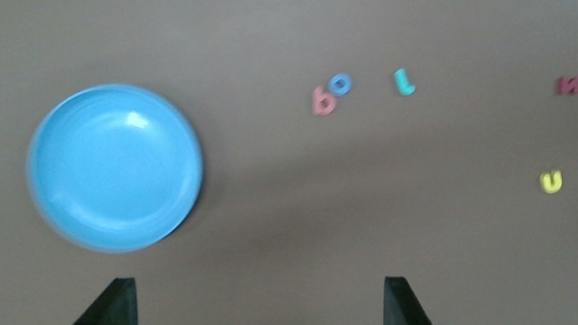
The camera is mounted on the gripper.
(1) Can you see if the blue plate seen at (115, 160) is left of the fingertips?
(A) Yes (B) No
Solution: (A) Yes
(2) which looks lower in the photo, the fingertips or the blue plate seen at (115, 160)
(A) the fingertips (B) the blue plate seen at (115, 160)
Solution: (A) the fingertips
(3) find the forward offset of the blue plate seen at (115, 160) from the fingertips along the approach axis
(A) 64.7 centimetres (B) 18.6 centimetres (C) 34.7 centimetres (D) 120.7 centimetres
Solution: (C) 34.7 centimetres
